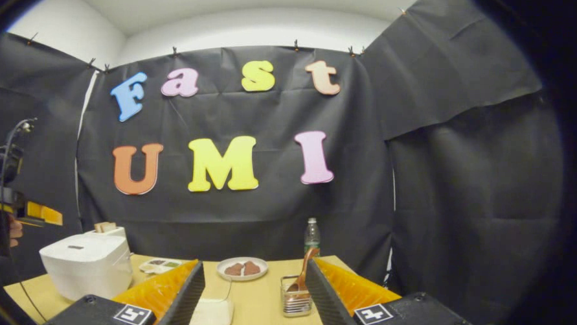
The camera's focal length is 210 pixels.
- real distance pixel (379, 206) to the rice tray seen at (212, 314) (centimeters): 99.0
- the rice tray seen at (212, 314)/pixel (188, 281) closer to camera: pixel (188, 281)
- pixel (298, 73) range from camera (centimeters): 121.3
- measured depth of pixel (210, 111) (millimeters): 1038
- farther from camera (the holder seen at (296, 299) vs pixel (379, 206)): pixel (379, 206)
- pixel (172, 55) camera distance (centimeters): 108.4
